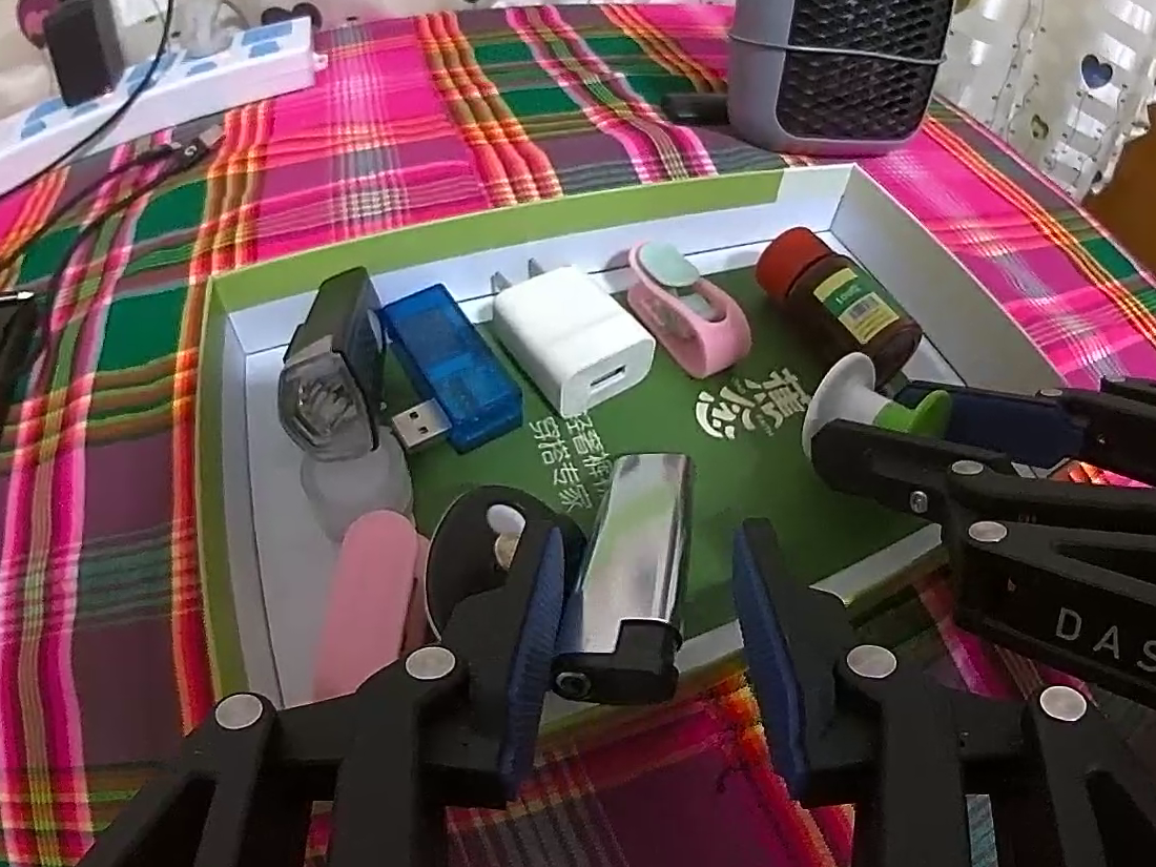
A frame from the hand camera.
how long is the brown jar actually, not in the image
Use inches.
2 inches
